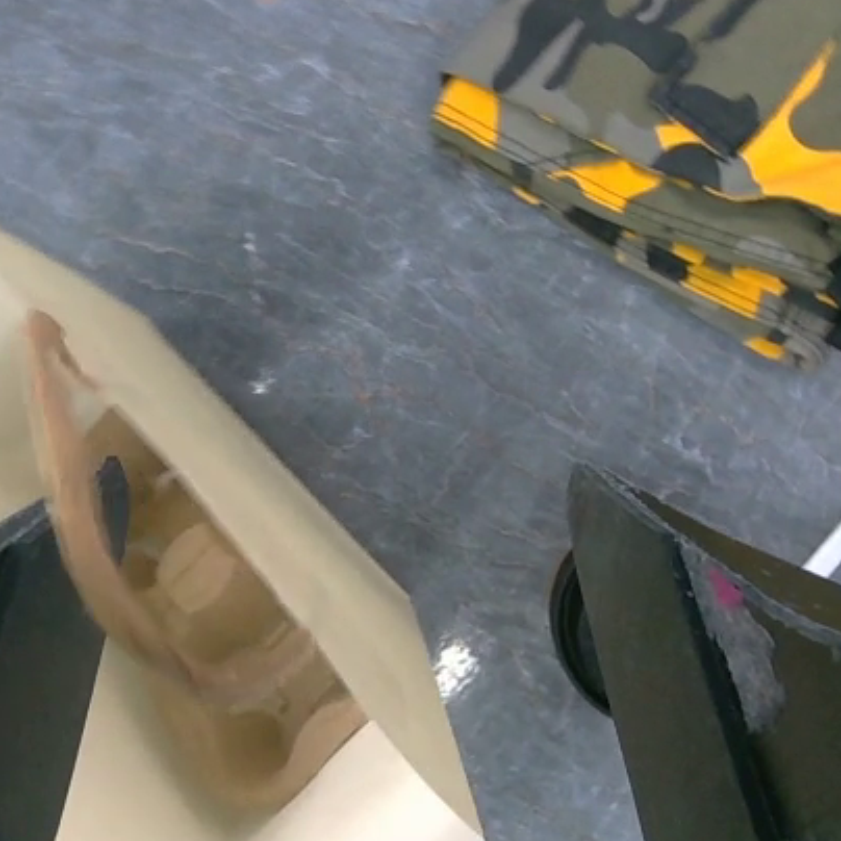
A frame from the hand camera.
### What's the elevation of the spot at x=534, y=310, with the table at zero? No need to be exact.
0 cm

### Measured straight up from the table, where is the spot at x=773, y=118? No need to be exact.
4 cm

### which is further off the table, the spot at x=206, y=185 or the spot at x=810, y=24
the spot at x=810, y=24

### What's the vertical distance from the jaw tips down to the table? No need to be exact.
31 cm

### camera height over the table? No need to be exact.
46 cm

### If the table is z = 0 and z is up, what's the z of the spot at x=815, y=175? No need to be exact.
4 cm

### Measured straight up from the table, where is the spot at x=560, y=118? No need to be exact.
5 cm

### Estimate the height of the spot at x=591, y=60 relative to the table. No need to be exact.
4 cm

